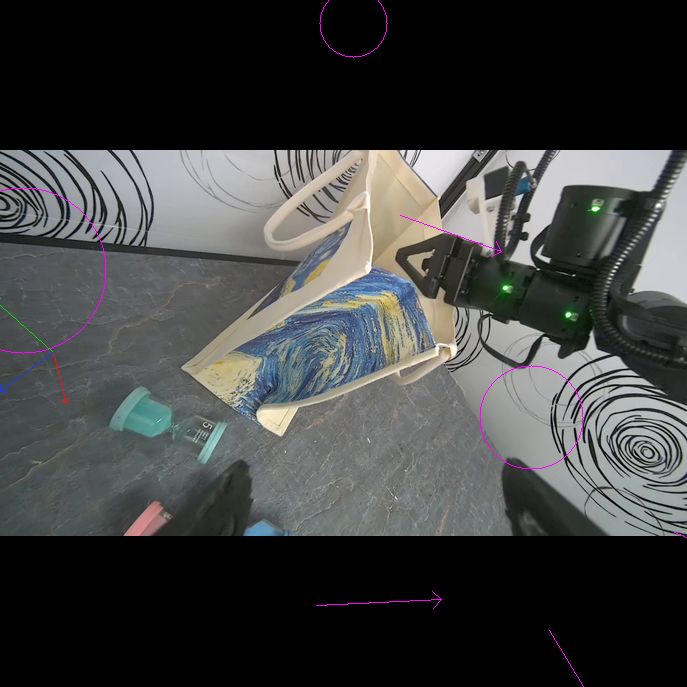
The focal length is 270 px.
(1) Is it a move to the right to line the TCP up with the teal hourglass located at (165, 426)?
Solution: no
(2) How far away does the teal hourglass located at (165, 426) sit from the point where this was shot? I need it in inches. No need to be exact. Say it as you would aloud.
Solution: twelve inches
